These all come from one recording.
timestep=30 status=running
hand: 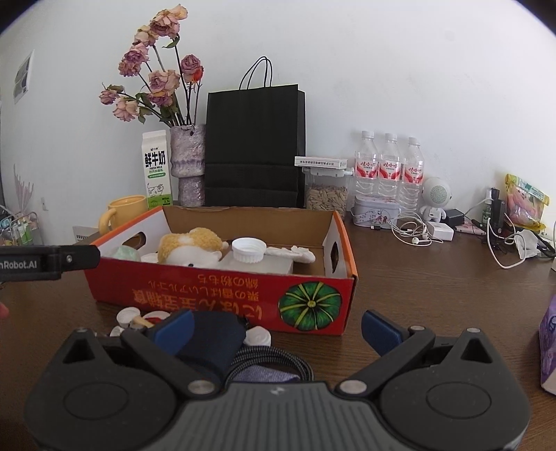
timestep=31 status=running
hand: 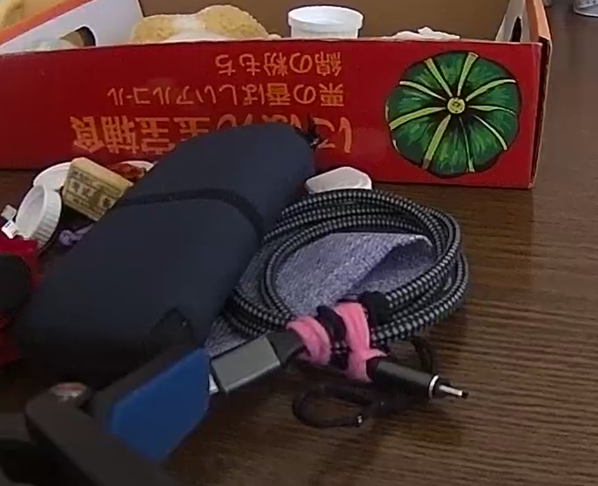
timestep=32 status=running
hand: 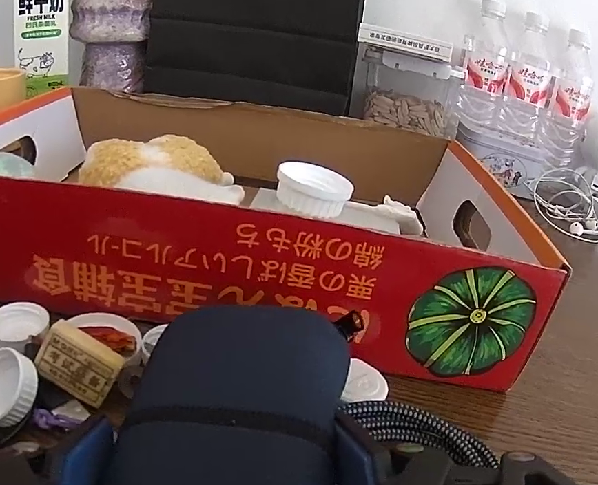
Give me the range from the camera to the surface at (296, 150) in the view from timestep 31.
That's 252 mm.
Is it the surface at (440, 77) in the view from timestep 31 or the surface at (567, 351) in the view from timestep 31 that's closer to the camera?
The surface at (567, 351) in the view from timestep 31, it seems.
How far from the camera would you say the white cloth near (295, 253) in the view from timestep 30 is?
329 mm, roughly.
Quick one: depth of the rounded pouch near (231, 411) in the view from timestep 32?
It's about 126 mm away.
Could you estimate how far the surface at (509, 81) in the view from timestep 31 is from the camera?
Approximately 257 mm.
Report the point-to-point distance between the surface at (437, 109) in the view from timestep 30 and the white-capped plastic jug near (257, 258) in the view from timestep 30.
Straight line: 639 mm.
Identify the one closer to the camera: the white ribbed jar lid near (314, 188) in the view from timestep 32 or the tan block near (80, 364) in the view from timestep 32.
The tan block.
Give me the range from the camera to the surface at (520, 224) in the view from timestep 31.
Somewhere near 263 mm.
